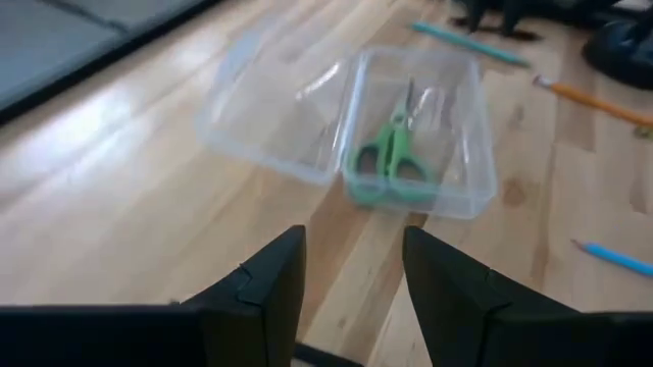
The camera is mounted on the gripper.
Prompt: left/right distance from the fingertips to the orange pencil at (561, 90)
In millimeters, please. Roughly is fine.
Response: Right by 278 mm.

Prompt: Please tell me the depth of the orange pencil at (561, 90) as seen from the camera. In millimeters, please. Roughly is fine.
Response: 406 mm.

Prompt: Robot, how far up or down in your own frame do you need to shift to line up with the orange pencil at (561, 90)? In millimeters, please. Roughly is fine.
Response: Up by 29 mm.

